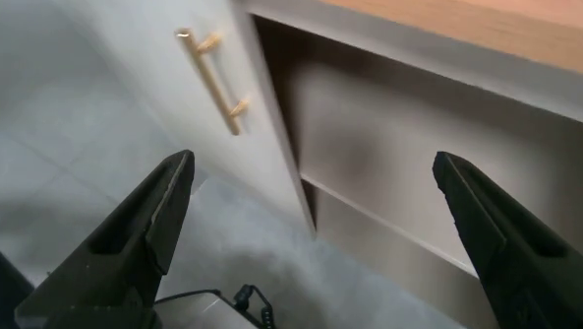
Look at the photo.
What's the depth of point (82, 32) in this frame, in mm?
Depth: 576 mm.
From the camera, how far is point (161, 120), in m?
That's 0.765 m.
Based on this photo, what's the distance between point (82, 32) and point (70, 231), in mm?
It comes to 469 mm.
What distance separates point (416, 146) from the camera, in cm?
Roughly 51.2 cm from the viewpoint.
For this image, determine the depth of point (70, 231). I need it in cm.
The depth is 76.9 cm.
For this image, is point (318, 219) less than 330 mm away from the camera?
No.
